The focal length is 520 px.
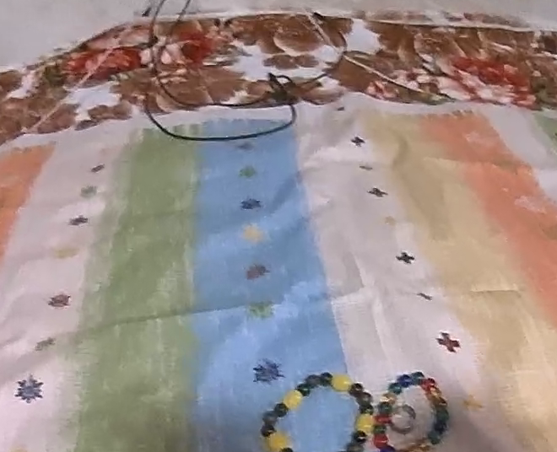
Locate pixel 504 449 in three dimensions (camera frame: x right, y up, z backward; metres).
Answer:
(0.150, -0.143, -0.295)

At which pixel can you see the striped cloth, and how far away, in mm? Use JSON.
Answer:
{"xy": [122, 275], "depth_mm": 466}

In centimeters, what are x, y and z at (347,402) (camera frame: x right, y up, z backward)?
(4.7, -12.2, -34.2)

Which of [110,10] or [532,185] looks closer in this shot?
[532,185]

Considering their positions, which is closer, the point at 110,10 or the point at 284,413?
the point at 284,413

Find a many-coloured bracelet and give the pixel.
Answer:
(415, 416)

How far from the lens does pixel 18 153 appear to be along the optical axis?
0.696m

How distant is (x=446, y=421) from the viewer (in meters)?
0.320

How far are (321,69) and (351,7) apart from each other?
215 millimetres

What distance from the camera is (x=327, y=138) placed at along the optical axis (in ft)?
2.184

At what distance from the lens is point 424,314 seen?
404 mm

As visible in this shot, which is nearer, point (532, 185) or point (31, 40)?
point (532, 185)

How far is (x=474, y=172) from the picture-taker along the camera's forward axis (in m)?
0.605

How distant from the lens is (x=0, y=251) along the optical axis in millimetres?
513

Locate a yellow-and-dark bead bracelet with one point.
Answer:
(318, 427)

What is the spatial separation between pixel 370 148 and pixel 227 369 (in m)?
0.371

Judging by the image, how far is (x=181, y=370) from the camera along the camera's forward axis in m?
0.371

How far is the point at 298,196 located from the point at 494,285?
22.7 centimetres

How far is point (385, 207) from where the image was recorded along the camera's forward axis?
53.5cm

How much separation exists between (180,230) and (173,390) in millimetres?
198
